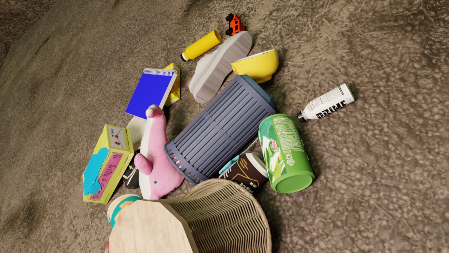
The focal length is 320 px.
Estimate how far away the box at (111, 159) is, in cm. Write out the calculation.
Edge pixels: (124, 128), (91, 202)
Actual size: about 24.4 cm
Size in the image = sqrt((124 - 91)^2 + (202 - 128)^2) = 81 px
Depth = focal length * actual size / size in the image = 320 * 24.4 / 81 = 96.4 cm
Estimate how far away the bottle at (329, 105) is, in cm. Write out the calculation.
Edge pixels: (298, 118), (350, 91)
Actual size: about 12.2 cm
Size in the image = sqrt((350 - 298)^2 + (118 - 91)^2) = 59 px
Depth = focal length * actual size / size in the image = 320 * 12.2 / 59 = 66.2 cm
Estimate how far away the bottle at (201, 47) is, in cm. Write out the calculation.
Edge pixels: (181, 58), (219, 34)
Actual size: about 14.5 cm
Size in the image = sqrt((219 - 181)^2 + (58 - 34)^2) = 45 px
Depth = focal length * actual size / size in the image = 320 * 14.5 / 45 = 103.1 cm
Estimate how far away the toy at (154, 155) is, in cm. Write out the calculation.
Edge pixels: (147, 108), (173, 190)
Actual size: about 22.5 cm
Size in the image = sqrt((173 - 147)^2 + (190 - 108)^2) = 86 px
Depth = focal length * actual size / size in the image = 320 * 22.5 / 86 = 83.7 cm
